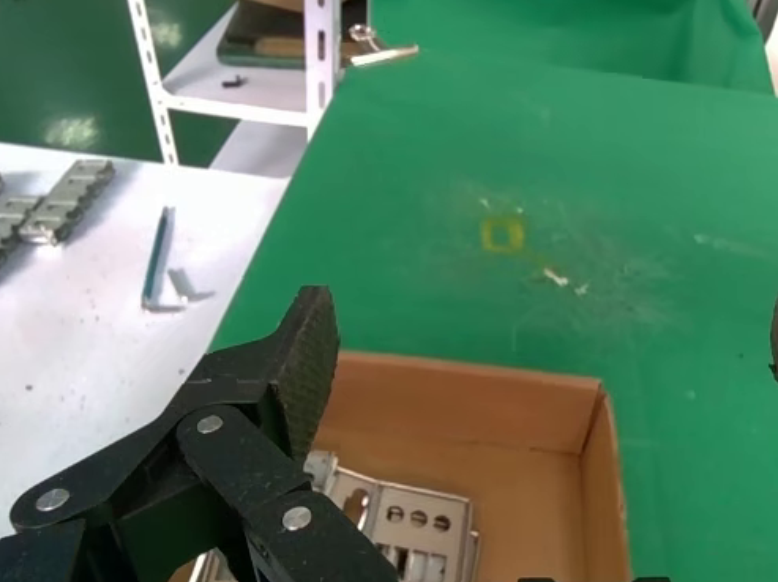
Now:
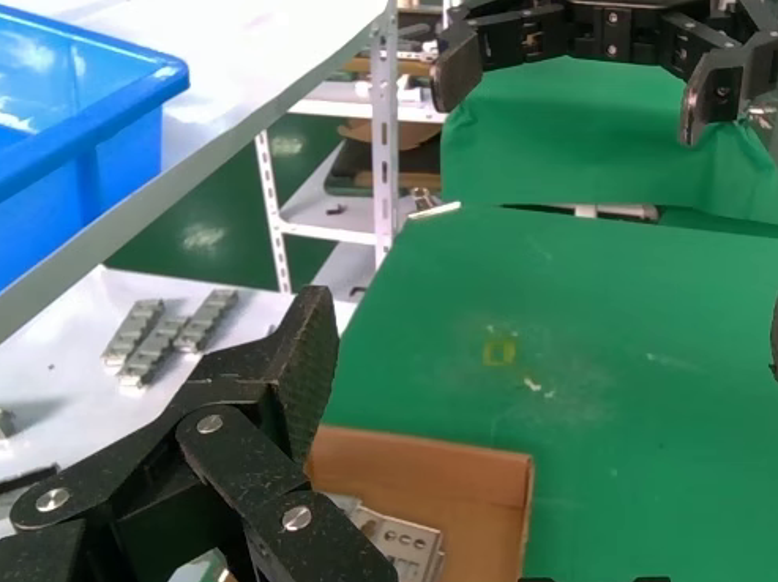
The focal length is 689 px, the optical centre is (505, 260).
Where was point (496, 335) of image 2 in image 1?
[494, 211]
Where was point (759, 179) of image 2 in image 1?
[742, 47]
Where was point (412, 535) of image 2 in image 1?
[429, 510]
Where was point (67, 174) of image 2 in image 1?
out of view
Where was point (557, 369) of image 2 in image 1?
[586, 256]
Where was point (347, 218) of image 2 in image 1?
[250, 91]
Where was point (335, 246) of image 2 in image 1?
[236, 125]
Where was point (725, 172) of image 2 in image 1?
[703, 38]
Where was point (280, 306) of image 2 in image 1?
[175, 182]
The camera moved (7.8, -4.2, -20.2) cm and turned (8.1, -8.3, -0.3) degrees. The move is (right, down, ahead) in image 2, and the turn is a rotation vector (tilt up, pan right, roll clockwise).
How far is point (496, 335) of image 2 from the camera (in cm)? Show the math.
In image 1: (494, 211)
Lens distortion: small
Corrected for the turn = (494, 211) rotated by (-8.1, 8.3, 0.3) degrees = (594, 309)
Parallax in x = 594 - 496 = 98 px
Pixels from centre = 594 - 505 = 89 px
Depth = (focal length * move right - pixels from centre * move ahead) / parallax = (689 * 7.8 - 89 * (-20.2)) / 98 = (5374.2 - (-1797.8)) / 98 = 7172 / 98 = 73.2 cm
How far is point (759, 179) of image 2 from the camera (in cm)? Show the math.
In image 1: (742, 47)
Lens distortion: small
Corrected for the turn = (742, 47) rotated by (-8.1, 8.3, 0.3) degrees = (851, 142)
Parallax in x = 851 - 759 = 92 px
Pixels from centre = 851 - 505 = 346 px
Depth = (focal length * move right - pixels from centre * move ahead) / parallax = (689 * 7.8 - 346 * (-20.2)) / 92 = (5374.2 - (-6989.2)) / 92 = 12363.4 / 92 = 134.4 cm
